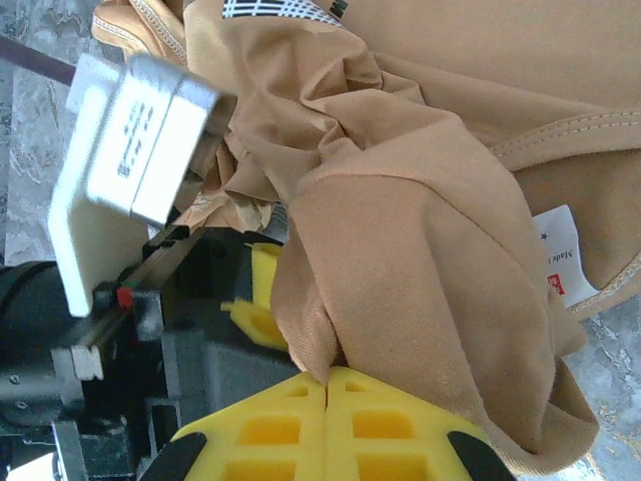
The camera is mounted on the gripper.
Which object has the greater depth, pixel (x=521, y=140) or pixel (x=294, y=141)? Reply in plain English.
In terms of distance to the camera, between pixel (x=521, y=140) and pixel (x=294, y=141) the larger belongs to pixel (x=294, y=141).
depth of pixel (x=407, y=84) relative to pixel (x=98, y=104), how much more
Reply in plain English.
Compared with pixel (x=98, y=104), pixel (x=407, y=84) is farther from the lens by 74 mm.
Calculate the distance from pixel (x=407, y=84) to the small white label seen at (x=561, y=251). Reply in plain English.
The estimated distance from the small white label seen at (x=561, y=251) to pixel (x=407, y=84) is 95 mm.
